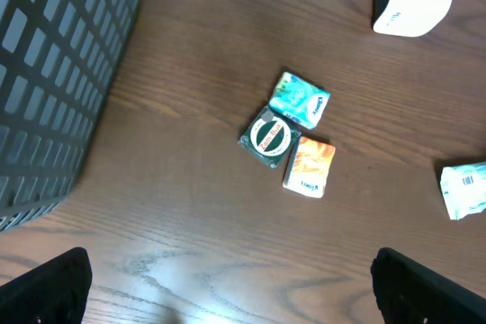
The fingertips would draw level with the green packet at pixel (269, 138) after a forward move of 303 mm.
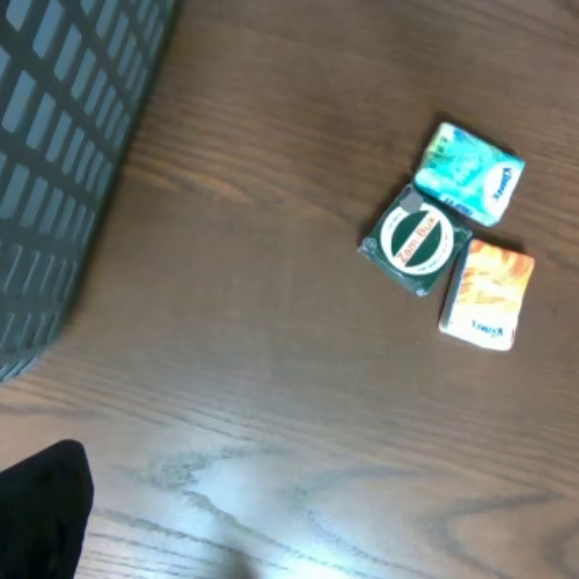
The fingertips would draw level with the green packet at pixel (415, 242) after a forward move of 304 mm.
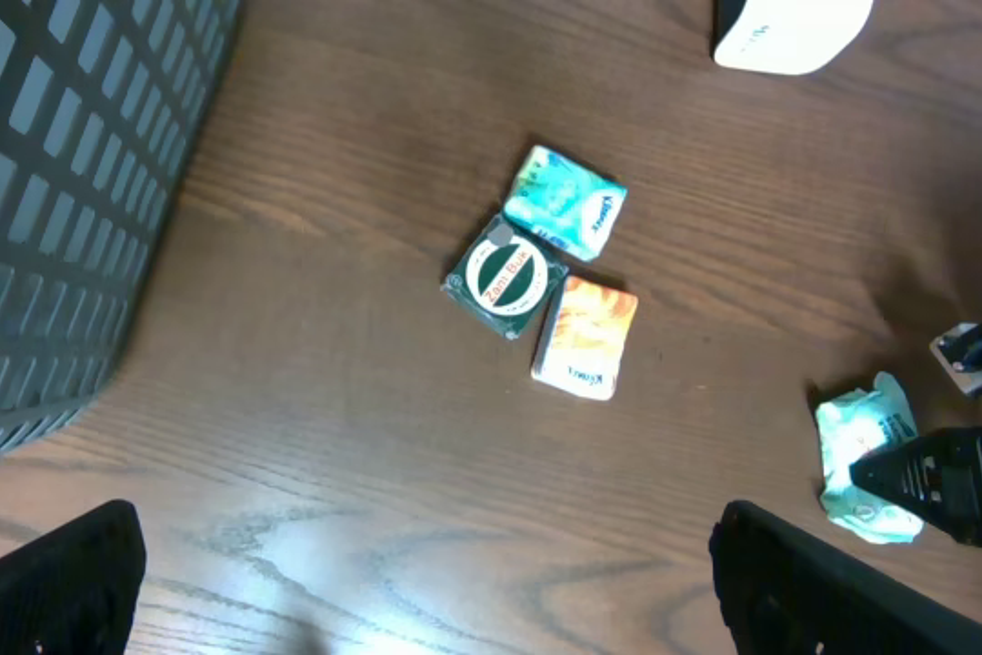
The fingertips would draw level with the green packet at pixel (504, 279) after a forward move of 303 mm.
